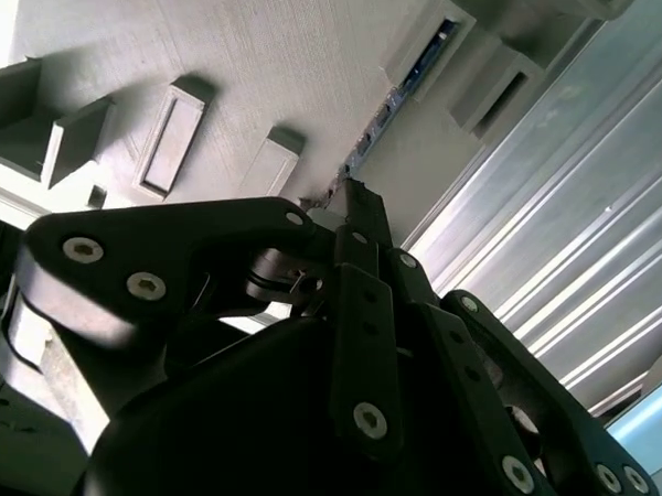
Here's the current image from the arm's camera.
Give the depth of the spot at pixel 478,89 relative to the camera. 17.9 centimetres.
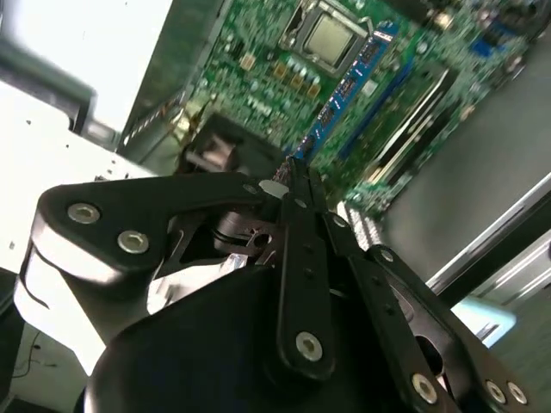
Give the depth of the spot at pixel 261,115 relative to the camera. 34.5 centimetres.
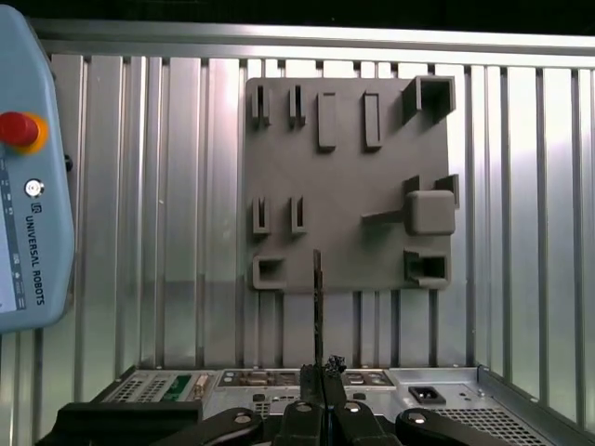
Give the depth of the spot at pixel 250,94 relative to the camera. 37.2 centimetres.
